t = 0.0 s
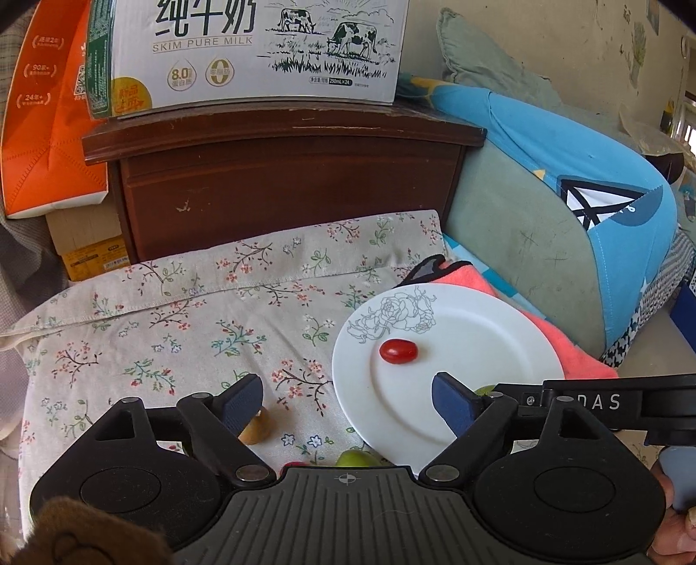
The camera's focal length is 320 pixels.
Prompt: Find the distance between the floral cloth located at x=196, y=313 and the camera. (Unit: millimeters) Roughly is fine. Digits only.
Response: 291

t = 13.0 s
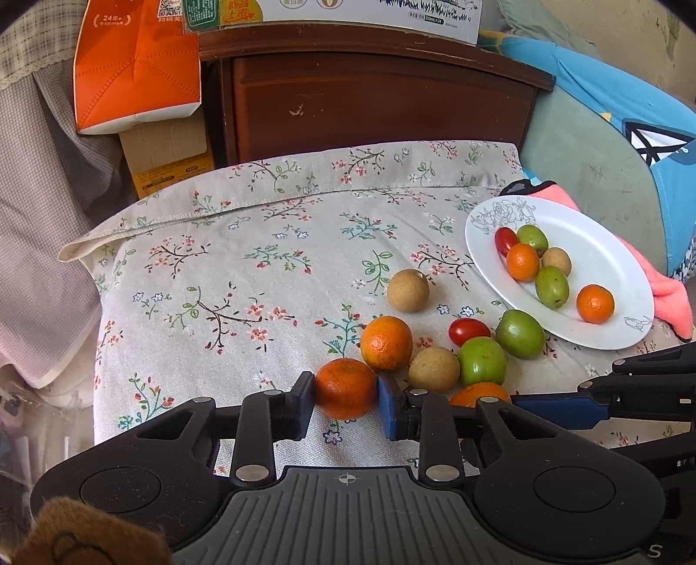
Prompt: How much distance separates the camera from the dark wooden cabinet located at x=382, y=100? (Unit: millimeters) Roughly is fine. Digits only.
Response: 314

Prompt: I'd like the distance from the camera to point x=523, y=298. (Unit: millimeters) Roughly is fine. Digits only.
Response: 218

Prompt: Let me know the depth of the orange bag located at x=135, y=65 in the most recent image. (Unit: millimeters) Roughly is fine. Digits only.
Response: 243

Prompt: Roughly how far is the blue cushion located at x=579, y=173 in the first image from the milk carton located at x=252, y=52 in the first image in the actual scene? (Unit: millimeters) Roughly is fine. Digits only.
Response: 387

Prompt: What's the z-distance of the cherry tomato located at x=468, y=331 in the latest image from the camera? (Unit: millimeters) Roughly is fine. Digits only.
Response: 184

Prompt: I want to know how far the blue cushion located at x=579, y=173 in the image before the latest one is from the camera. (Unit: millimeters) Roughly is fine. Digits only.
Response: 287

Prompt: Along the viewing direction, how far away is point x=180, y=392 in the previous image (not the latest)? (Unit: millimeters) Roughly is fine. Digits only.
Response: 220

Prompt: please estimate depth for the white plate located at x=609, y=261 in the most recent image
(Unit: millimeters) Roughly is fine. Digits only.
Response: 254

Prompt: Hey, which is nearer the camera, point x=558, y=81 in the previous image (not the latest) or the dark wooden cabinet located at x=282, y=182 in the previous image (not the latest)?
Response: dark wooden cabinet located at x=282, y=182 in the previous image (not the latest)

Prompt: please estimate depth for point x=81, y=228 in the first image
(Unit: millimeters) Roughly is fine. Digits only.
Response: 332

